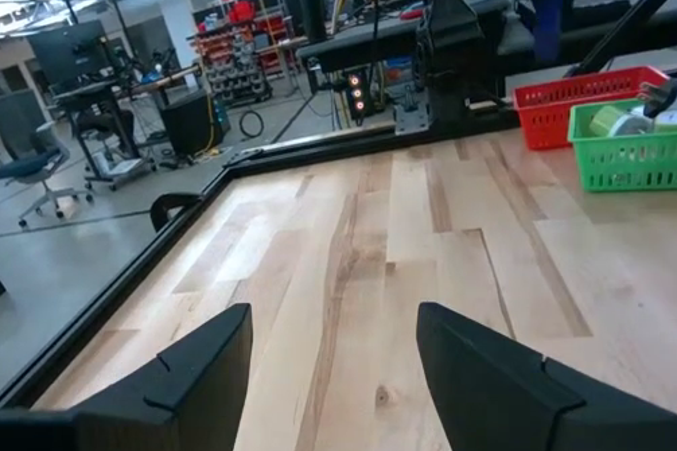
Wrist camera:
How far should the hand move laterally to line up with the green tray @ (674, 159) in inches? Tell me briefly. Estimate: 12.1 inches right.
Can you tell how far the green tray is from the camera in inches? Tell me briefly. Looks like 14.3 inches.
